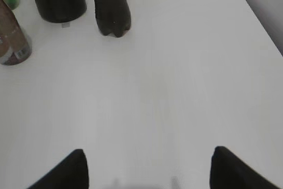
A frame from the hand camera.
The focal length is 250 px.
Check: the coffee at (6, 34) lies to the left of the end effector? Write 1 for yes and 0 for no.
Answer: 1
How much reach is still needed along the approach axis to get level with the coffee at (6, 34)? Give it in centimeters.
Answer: about 26.3 cm
